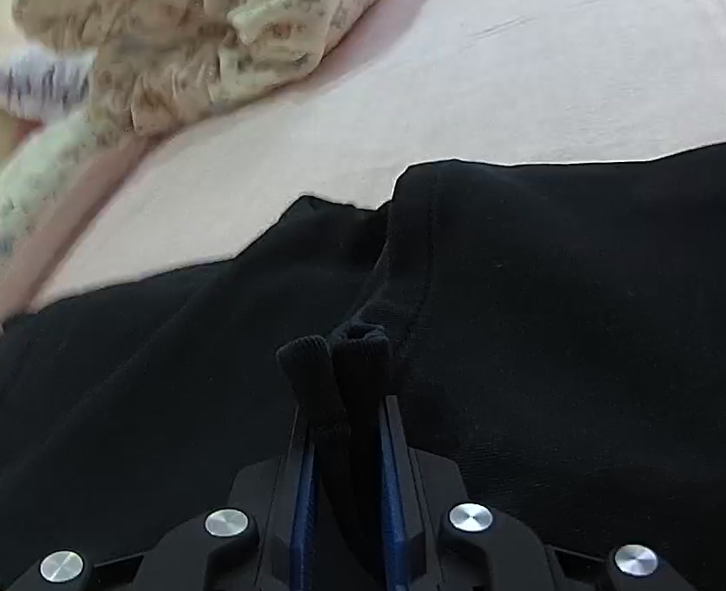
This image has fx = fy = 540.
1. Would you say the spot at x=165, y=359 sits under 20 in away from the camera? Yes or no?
yes
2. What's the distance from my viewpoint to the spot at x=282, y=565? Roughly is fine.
It's roughly 3 in from the lens.
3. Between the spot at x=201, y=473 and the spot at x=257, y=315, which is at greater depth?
The spot at x=257, y=315, by depth.
